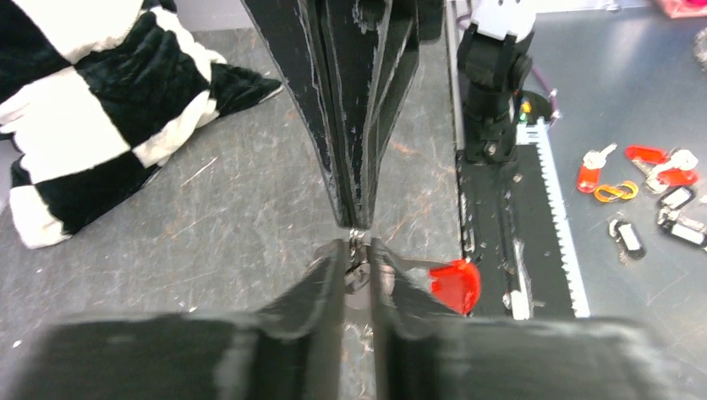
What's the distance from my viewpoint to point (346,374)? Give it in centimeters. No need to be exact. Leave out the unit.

39

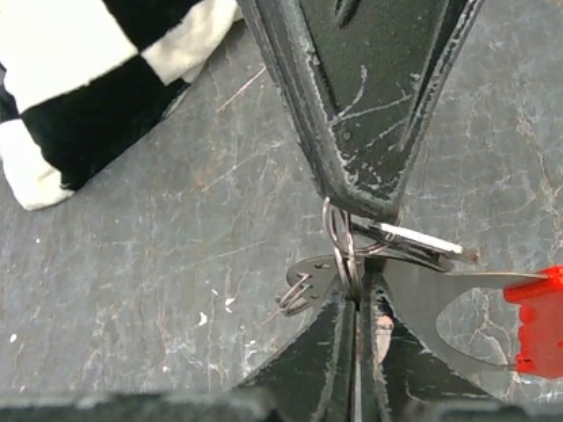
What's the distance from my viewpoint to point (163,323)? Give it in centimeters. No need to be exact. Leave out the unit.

49

